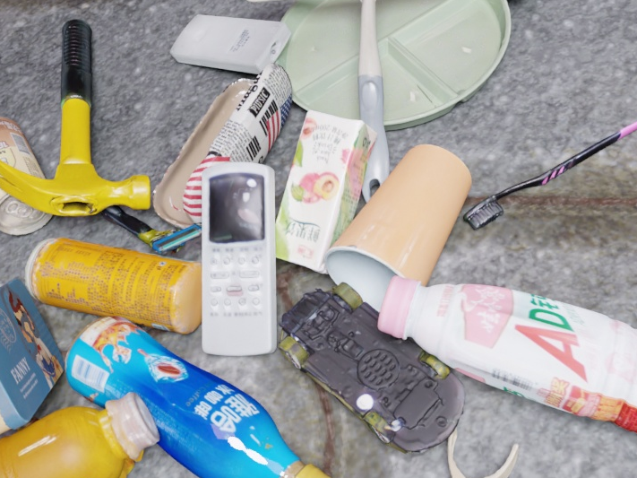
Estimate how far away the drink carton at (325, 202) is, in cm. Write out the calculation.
Opposite edges: (343, 117), (300, 266)
True size parallel to the image plane ~ 12.4 cm
Apparent size = sqrt((343 - 300)**2 + (266 - 117)**2) = 155 px
Focal length ~ 820 px
Depth = focal length * true size / apparent size = 820 * 12.4 / 155 = 65.6 cm
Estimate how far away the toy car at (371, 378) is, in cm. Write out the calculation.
Opposite edges: (297, 302), (450, 434)
True size parallel to the image plane ~ 14.4 cm
Apparent size = sqrt((450 - 297)**2 + (434 - 302)**2) = 202 px
Depth = focal length * true size / apparent size = 820 * 14.4 / 202 = 58.5 cm
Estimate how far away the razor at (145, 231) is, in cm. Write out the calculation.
Opposite edges: (102, 212), (200, 235)
True size parallel to the image plane ~ 8.6 cm
Apparent size = sqrt((200 - 102)**2 + (235 - 212)**2) = 101 px
Depth = focal length * true size / apparent size = 820 * 8.6 / 101 = 69.8 cm
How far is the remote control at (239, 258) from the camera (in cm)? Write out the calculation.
Opposite edges: (239, 162), (239, 356)
True size parallel to the image plane ~ 15.0 cm
Apparent size = 356 - 162 = 194 px
Depth = focal length * true size / apparent size = 820 * 15.0 / 194 = 63.4 cm
